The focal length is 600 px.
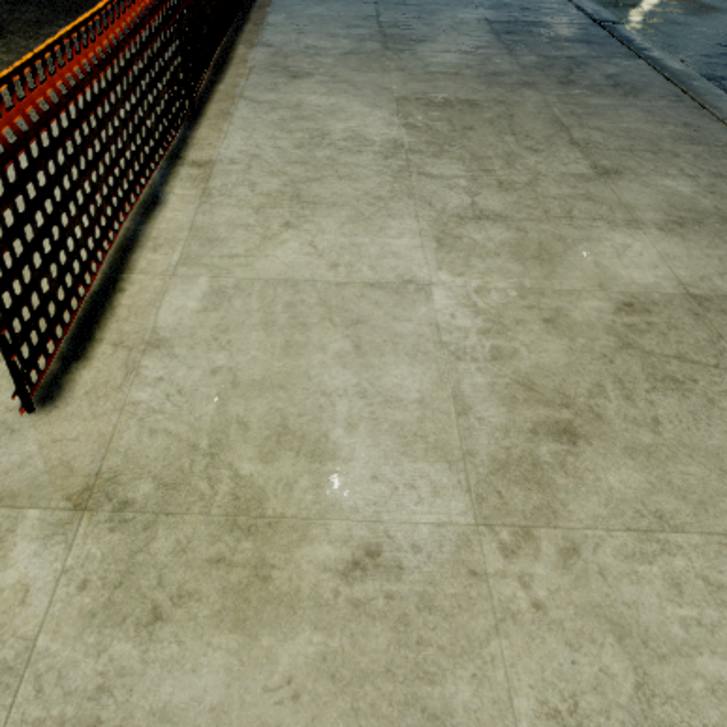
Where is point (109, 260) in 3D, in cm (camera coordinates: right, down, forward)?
(-127, -52, 287)

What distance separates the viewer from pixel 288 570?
1.87 metres

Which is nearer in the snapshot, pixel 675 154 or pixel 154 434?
pixel 154 434

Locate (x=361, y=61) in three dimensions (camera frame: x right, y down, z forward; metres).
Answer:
(-0.02, -2.82, 5.26)

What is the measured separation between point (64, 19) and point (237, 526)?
691 centimetres

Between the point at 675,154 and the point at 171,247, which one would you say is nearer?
the point at 171,247

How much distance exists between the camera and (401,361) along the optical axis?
2.52 meters

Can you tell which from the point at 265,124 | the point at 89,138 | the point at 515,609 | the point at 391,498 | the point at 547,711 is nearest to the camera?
the point at 547,711

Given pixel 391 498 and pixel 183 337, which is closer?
pixel 391 498

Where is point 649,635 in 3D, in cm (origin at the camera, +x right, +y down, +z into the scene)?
(78, 73, 184)

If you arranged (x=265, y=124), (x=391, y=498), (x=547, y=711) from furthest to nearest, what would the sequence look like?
1. (x=265, y=124)
2. (x=391, y=498)
3. (x=547, y=711)

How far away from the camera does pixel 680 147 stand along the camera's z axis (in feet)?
13.9

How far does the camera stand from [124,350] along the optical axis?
2.45 meters

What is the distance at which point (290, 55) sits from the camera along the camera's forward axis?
5280 millimetres

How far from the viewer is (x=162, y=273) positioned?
2.82 m

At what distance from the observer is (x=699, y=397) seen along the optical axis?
2510 mm

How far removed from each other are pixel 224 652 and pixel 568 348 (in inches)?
70.0

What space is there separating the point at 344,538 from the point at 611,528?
85 cm

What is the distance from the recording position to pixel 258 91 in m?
4.59

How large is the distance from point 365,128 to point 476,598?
3318 mm

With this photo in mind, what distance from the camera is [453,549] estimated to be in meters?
1.97

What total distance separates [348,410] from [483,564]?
70 cm

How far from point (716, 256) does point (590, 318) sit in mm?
1002
